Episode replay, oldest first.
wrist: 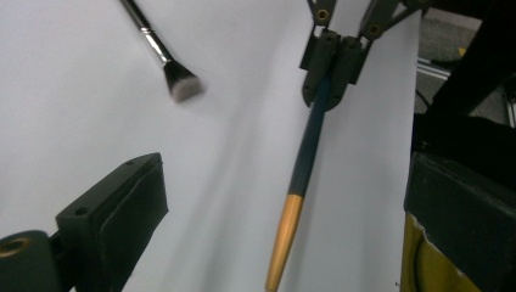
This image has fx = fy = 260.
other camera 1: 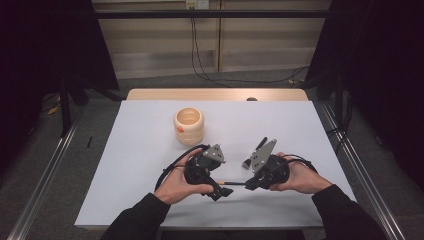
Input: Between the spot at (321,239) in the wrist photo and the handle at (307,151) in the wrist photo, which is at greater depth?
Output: the spot at (321,239) in the wrist photo
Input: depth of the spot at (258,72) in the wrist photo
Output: about 0.231 m
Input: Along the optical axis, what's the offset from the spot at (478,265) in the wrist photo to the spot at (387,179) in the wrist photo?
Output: about 0.133 m
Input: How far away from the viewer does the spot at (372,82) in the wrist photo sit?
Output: about 0.242 m
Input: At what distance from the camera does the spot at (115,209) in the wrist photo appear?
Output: about 0.065 m
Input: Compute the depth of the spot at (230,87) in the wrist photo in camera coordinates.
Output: about 0.222 m
